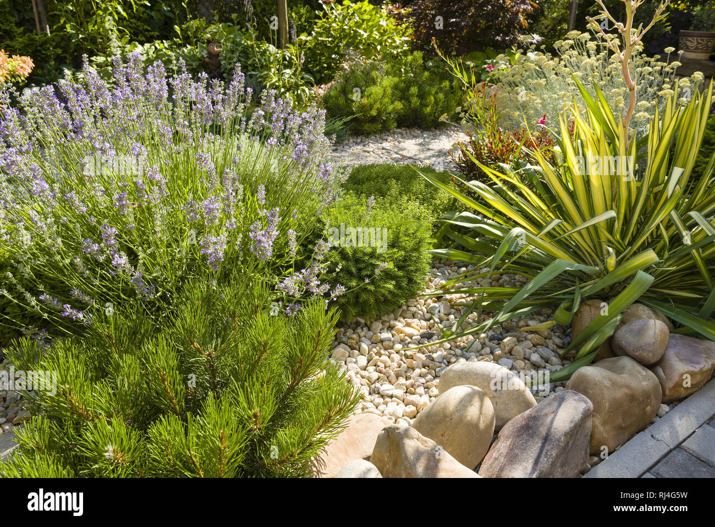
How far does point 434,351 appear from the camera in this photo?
288 centimetres

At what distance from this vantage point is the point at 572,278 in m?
3.01

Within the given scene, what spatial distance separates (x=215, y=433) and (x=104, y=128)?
2.02 meters

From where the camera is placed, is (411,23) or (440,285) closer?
(440,285)

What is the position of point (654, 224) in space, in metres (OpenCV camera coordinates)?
(1.50, -0.20, 2.50)

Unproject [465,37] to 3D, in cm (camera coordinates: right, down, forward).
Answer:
(176, -369, 810)

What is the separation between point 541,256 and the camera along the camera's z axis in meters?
3.00

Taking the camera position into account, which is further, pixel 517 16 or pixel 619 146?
pixel 517 16

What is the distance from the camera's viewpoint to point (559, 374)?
252 cm

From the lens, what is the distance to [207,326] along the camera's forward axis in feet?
5.43

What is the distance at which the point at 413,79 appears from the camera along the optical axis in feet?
24.5

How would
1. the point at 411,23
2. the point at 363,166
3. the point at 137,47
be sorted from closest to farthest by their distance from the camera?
the point at 363,166 < the point at 137,47 < the point at 411,23

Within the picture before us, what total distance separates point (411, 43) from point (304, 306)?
7.23 m

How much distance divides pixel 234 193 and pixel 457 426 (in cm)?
146

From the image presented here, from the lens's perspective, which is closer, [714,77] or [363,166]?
[363,166]

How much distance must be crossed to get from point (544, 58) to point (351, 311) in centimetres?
413

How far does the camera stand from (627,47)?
2.52 m

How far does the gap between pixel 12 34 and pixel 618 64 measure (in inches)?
312

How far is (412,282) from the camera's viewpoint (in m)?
3.17

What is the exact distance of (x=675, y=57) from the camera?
8.43 metres

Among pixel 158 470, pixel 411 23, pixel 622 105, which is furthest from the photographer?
pixel 411 23

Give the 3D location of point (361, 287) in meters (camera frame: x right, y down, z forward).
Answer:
(0.02, 0.14, 2.96)

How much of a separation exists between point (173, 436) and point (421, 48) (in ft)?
27.2
